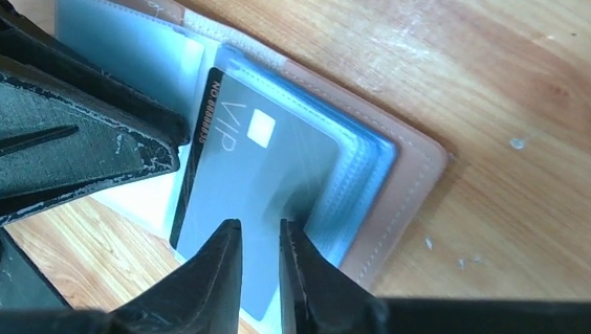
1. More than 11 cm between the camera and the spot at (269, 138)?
yep
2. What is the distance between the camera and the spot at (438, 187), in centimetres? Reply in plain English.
The camera sees the spot at (438, 187) at a depth of 13.7 cm.
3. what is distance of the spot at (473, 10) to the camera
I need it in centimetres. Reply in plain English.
The camera is separated from the spot at (473, 10) by 11.8 cm.
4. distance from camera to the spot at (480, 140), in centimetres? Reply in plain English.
From the lens, the spot at (480, 140) is about 12.7 cm away.
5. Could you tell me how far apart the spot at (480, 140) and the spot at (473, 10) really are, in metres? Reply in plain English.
The vector from the spot at (480, 140) to the spot at (473, 10) has a length of 0.034 m.
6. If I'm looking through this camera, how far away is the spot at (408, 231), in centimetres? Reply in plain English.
In camera coordinates, the spot at (408, 231) has a depth of 14.6 cm.
